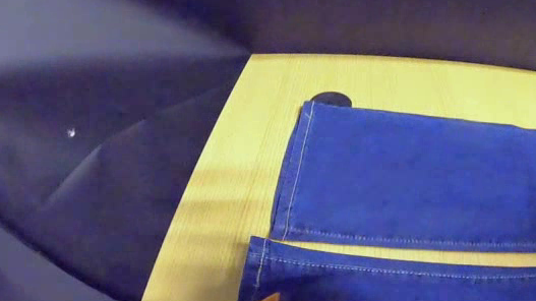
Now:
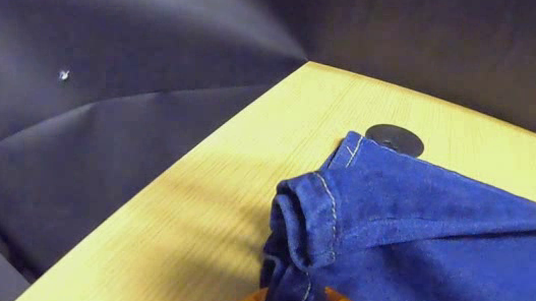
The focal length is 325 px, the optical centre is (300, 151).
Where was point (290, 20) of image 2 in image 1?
[225, 28]
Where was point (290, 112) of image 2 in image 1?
[254, 102]
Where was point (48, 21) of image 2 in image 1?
[35, 94]
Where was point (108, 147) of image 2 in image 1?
[129, 170]
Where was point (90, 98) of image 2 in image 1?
[96, 142]
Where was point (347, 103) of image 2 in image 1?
[291, 82]
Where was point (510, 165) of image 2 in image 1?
[425, 92]
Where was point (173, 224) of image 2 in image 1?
[217, 200]
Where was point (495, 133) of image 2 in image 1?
[409, 69]
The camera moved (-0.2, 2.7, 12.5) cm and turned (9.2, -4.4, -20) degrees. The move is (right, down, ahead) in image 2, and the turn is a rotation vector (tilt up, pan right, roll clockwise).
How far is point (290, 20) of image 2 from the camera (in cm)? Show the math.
In image 1: (225, 28)
Lens distortion: too large to triangulate
Depth ~ 34.6 cm
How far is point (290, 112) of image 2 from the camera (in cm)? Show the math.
In image 1: (254, 102)
Lens distortion: too large to triangulate
Depth ~ 32.6 cm
